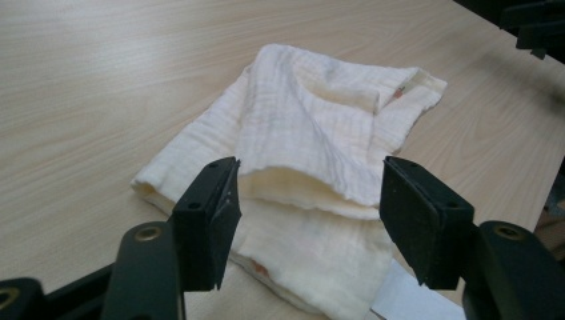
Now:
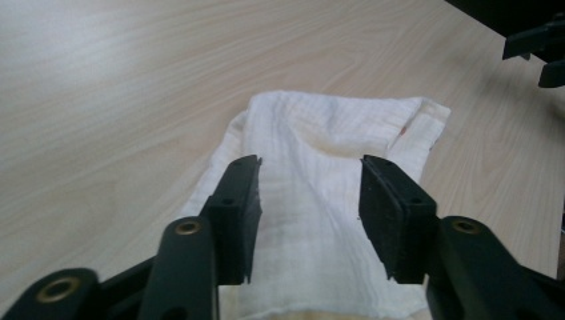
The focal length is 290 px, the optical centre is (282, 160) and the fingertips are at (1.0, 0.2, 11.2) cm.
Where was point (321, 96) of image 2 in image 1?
[324, 56]
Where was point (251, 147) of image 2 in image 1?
[258, 83]
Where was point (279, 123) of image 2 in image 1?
[282, 64]
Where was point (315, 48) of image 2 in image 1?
[328, 29]
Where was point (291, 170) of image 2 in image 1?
[289, 99]
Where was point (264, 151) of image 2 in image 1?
[266, 83]
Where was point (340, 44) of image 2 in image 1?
[351, 28]
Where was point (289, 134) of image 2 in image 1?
[291, 75]
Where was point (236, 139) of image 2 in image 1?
[246, 78]
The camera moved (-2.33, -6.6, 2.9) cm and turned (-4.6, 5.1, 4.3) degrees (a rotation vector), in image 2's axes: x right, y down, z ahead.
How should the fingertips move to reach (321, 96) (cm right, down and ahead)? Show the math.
In image 1: (324, 56)
Lens distortion: small
With the camera's turn undone = (324, 56) rotated by (4.6, -5.1, -4.3) degrees = (290, 28)
Parallax in y = 28 - 96 = -68 px
Pixels from centre = 28 - 160 = -132 px
Depth = (focal length × move down - pixels from centre × move ahead) / parallax = (290 × (-6.6) - (-132) × 2.9) / (-68) = (-1914 - (-382.8)) / (-68) = -1531.2 / (-68) = 22.5 cm
Right of the camera = (x - centre x) × depth / focal length = (321 - 282) × 22.5 / 290 = 3.0 cm
Down from the camera = (y - centre y) × depth / focal length = (96 - 160) × 22.5 / 290 = -5.0 cm
Offset = (right, down, depth) - fingertips = (3.0, -5.0, 22.5) - (1.0, 0.2, 11.2) = (2.0, -5.2, 11.3) cm
Between the fingers? no
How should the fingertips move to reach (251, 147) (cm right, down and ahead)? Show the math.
In image 1: (258, 83)
Lens distortion: small
With the camera's turn undone = (258, 83) rotated by (4.6, -5.1, -4.3) degrees = (224, 59)
Parallax in y = 59 - 147 = -88 px
Pixels from centre = 59 - 160 = -101 px
Depth = (focal length × move down - pixels from centre × move ahead) / parallax = (290 × (-6.6) - (-101) × 2.9) / (-88) = (-1914 - (-292.9)) / (-88) = -1621.1 / (-88) = 18.4 cm
Right of the camera = (x - centre x) × depth / focal length = (251 - 282) × 18.4 / 290 = -2.0 cm
Down from the camera = (y - centre y) × depth / focal length = (147 - 160) × 18.4 / 290 = -0.8 cm
Offset = (right, down, depth) - fingertips = (-2.0, -0.8, 18.4) - (1.0, 0.2, 11.2) = (-3.0, -1.0, 7.2) cm
Between the fingers? no
